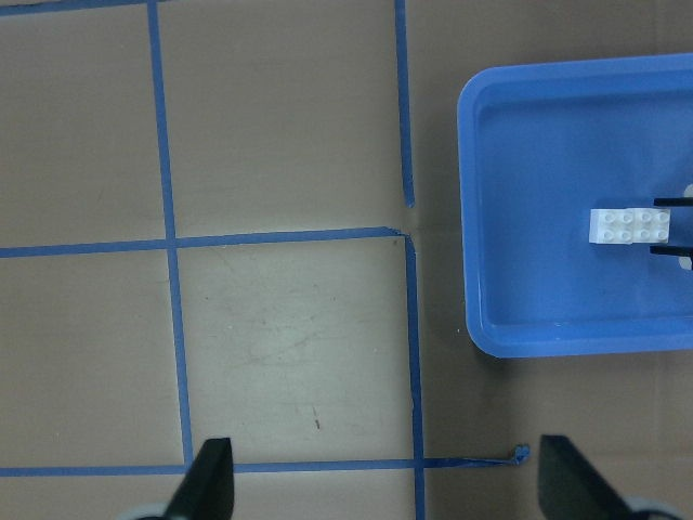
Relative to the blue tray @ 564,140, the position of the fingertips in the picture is lower.
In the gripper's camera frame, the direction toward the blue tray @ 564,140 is up.
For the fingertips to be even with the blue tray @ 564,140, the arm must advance 33.6cm.
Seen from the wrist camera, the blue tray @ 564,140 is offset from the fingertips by 19.4cm right.
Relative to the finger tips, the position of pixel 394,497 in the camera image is lower.
